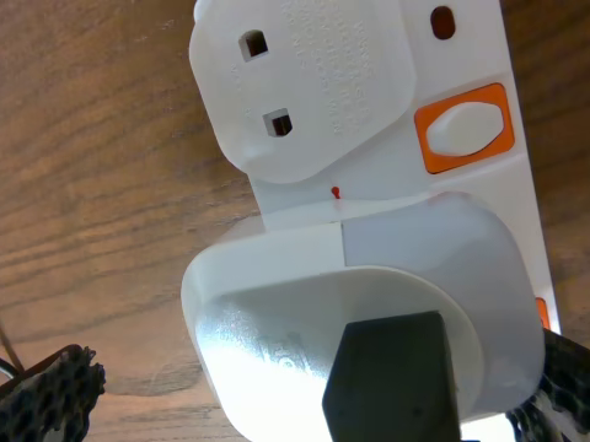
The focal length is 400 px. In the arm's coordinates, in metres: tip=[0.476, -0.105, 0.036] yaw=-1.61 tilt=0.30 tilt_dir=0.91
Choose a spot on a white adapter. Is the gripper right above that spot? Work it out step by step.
White adapter: pixel (358, 87)
Where the gripper would land: (275, 365)
Gap right in the image ≈ 0.015 m
Gap up in the image ≈ 0.064 m
Image right, in the arm's axes = (cos(yaw), sin(yaw)) = (cos(-1.61), sin(-1.61)) = (-0.039, -0.999)
Image up, in the arm's axes = (-sin(yaw), cos(yaw)) = (0.999, -0.039)
Move = gap right × image right + gap up × image up = 0.015 × (-0.039, -0.999) + 0.064 × (0.999, -0.039) = (0.063, -0.017) m
Goal = tip + move = (0.476, -0.105) + (0.063, -0.017) = (0.539, -0.122) m
Distance to move = √(0.063² + (-0.017)²) = 0.065 m
Lined up (within 0.02 m)? 0.065 ≥ 0.02, so no
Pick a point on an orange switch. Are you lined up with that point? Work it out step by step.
Orange switch: pixel (492, 96)
Where the gripper would land: (275, 365)
Gap right in the image ≈ 0.045 m
Gap up in the image ≈ 0.062 m
Image right, in the arm's axes = (cos(yaw), sin(yaw)) = (cos(-1.61), sin(-1.61)) = (-0.039, -0.999)
Image up, in the arm's axes = (-sin(yaw), cos(yaw)) = (0.999, -0.039)
Move = gap right × image right + gap up × image up = 0.045 × (-0.039, -0.999) + 0.062 × (0.999, -0.039) = (0.060, -0.047) m
Goal = tip + move = (0.476, -0.105) + (0.060, -0.047) = (0.536, -0.152) m
Distance to move = √(0.060² + (-0.047)²) = 0.076 m
Lined up (within 0.02 m)? 0.076 ≥ 0.02, so no
